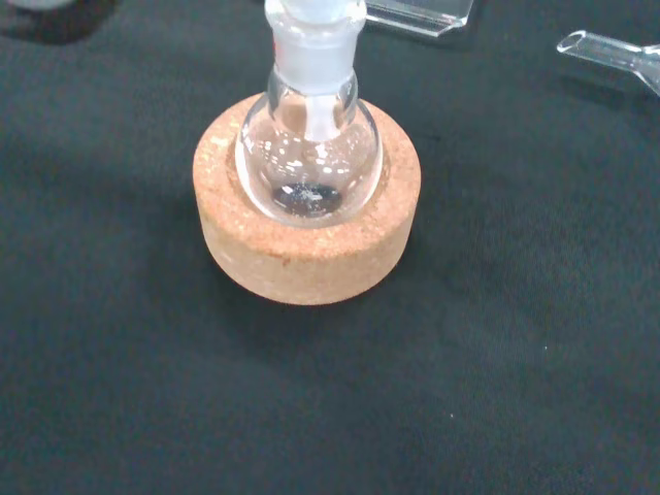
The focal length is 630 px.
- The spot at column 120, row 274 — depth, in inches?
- About 8.6 in
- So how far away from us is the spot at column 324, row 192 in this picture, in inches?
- About 7.9 in
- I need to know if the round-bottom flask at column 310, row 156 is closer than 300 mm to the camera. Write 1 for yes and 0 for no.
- 1
